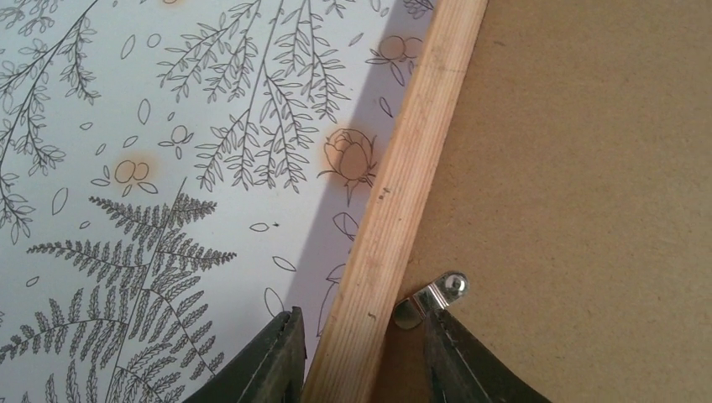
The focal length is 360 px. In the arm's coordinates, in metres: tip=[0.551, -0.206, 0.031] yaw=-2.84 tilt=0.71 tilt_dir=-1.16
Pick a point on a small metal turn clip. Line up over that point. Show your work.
Small metal turn clip: at (443, 291)
Where the gripper would land: (365, 331)
Gap right in the picture ≈ 0.022 m
Gap up in the picture ≈ 0.010 m
Picture right, in the arm's axes = (cos(yaw), sin(yaw)) = (cos(-2.84), sin(-2.84)) = (-0.955, -0.297)
Picture up, in the arm's axes = (-sin(yaw), cos(yaw)) = (0.297, -0.955)
Move = gap right × picture right + gap up × picture up = 0.022 × (-0.955, -0.297) + 0.010 × (0.297, -0.955) = (-0.018, -0.016) m
Target = tip + move = (0.551, -0.206) + (-0.018, -0.016) = (0.533, -0.222) m
Distance to move = √((-0.018)² + (-0.016)²) = 0.024 m
Lined up already (within 0.02 m)? 0.024 ≥ 0.02, so no
